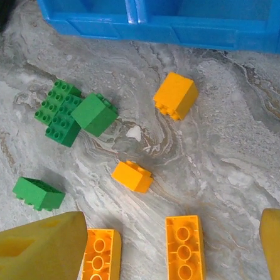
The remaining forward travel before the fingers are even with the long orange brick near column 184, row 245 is 8.7 cm.
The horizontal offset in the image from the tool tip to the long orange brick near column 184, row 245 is 1.1 cm to the right.
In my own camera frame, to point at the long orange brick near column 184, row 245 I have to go down.
